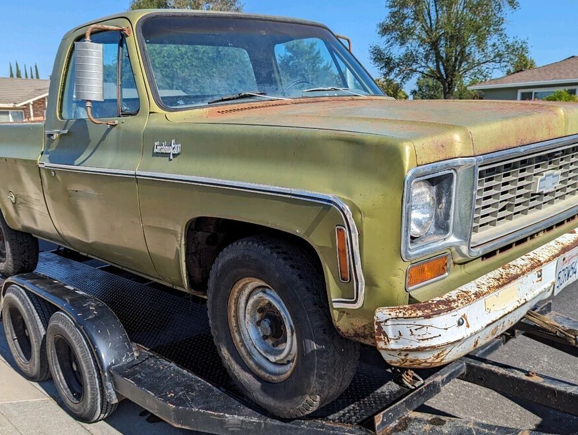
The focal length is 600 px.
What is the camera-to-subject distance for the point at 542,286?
251 cm

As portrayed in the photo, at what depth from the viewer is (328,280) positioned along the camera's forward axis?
2.26m

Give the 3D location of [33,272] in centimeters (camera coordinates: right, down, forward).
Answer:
(-214, 46, 503)

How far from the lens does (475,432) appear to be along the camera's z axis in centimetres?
236

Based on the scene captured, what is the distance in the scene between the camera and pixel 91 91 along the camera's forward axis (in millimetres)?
3083

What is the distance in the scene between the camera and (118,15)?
3493 mm

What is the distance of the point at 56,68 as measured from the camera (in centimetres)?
408

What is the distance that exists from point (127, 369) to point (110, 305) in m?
1.10

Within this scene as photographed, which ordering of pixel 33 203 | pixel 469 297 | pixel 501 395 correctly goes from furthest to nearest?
pixel 33 203
pixel 501 395
pixel 469 297

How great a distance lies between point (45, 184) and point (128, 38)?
129 centimetres

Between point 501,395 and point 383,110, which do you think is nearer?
point 383,110

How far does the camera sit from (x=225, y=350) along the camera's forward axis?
2.87 metres

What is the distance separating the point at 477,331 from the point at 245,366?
1139mm

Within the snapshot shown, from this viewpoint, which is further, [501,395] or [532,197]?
[501,395]

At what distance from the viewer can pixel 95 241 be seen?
3.76 meters

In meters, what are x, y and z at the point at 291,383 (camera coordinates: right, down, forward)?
(0.01, 0.71, 2.54)

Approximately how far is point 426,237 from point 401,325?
38 centimetres

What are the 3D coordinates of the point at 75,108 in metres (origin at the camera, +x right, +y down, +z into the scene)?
(-1.37, -0.70, 3.91)

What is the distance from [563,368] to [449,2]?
31159 millimetres

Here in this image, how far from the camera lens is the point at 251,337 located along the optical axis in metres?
2.76

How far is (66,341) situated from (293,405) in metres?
1.61

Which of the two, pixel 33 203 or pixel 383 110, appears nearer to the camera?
pixel 383 110

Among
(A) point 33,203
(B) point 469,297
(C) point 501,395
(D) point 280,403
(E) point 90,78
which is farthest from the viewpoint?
(A) point 33,203
